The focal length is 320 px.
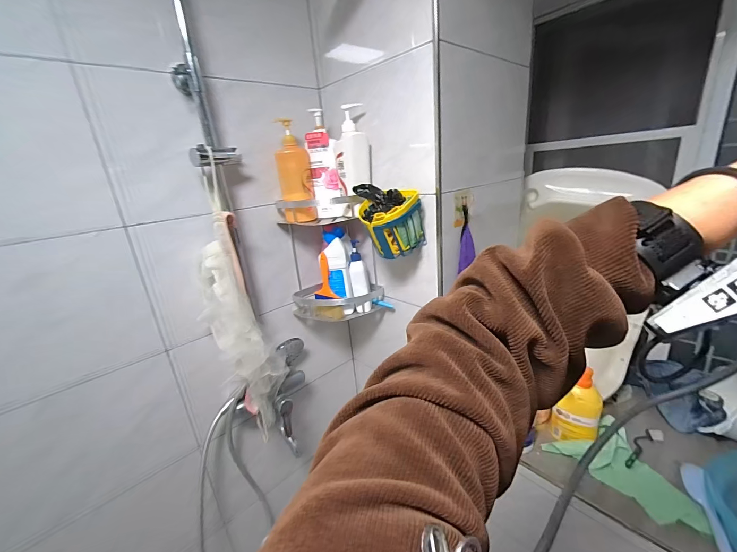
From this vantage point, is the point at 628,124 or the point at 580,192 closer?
the point at 580,192

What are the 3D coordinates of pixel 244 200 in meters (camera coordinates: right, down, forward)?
(-0.317, -0.194, 0.811)

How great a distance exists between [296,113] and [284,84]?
75 millimetres

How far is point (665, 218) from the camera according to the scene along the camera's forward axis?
21.2 cm

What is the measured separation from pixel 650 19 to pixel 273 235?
1.54m

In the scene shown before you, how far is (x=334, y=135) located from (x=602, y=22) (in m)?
1.14

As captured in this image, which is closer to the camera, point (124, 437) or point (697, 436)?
point (124, 437)

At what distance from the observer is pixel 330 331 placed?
1.12 meters

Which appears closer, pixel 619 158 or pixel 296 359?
pixel 296 359

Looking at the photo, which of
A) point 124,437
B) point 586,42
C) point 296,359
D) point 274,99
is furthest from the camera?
point 586,42

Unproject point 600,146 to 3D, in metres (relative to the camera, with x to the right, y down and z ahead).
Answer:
(1.003, -0.561, 1.370)

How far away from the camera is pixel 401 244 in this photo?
747 millimetres

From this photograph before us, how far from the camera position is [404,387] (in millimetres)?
213

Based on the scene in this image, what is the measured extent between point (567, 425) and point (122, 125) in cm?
149.2

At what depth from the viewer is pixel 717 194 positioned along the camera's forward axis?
20.6 centimetres

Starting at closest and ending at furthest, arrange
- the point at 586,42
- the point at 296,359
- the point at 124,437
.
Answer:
the point at 124,437, the point at 296,359, the point at 586,42

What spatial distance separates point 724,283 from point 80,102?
3.201ft

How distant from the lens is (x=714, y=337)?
3.851 ft

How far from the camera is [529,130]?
4.769 ft

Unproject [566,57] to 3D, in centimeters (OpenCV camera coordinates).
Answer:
(80.0, -88.6, 128.3)

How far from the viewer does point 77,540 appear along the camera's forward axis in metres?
0.68

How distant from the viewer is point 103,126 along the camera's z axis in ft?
2.18

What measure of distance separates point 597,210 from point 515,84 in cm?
82.8
